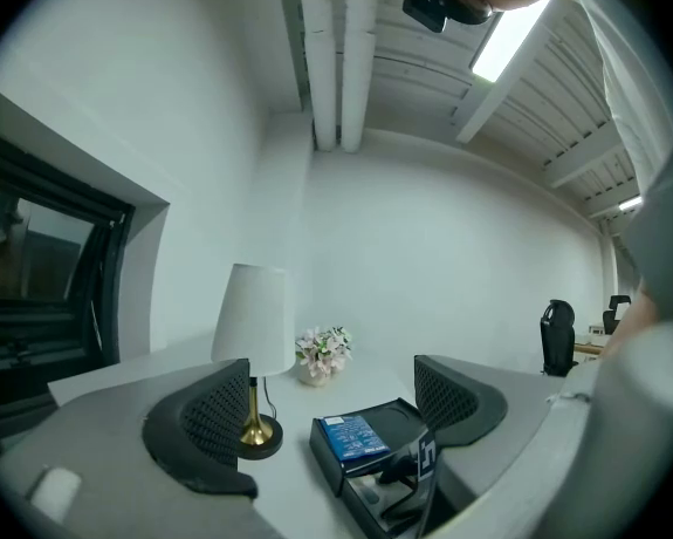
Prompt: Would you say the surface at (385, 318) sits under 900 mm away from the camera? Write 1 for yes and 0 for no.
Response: 0

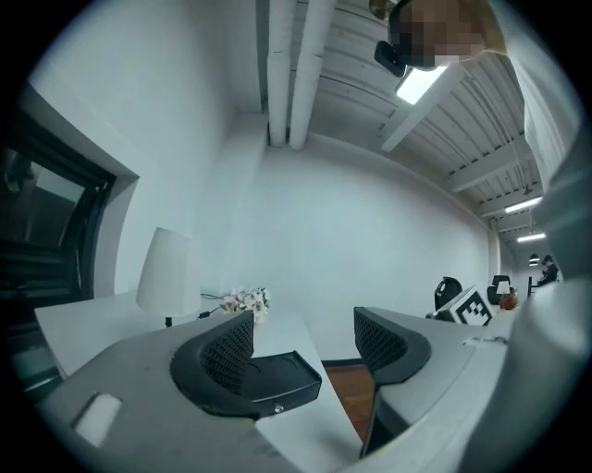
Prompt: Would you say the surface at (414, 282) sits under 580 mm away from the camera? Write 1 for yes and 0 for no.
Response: 0

